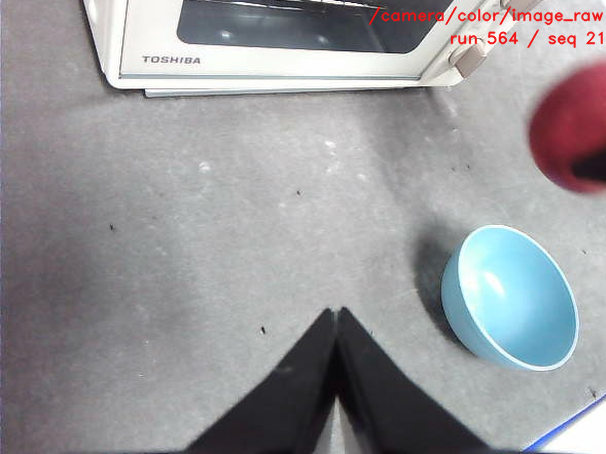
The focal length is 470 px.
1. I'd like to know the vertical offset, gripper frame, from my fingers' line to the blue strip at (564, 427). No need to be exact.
Seen from the wrist camera, the blue strip at (564, 427) sits off the gripper axis vertically, at 249mm down.
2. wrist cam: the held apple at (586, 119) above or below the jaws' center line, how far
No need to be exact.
For the arm to point straight at the held apple at (586, 119), its up/down shift in the gripper's own frame is 32mm up.
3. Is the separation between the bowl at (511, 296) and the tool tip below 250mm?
no
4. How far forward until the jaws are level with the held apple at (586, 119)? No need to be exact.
For the fingertips to be even with the held apple at (586, 119), the arm must advance 123mm.
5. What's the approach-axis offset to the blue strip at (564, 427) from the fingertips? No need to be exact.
Along where the gripper points, the separation between its tips and the blue strip at (564, 427) is 208mm.
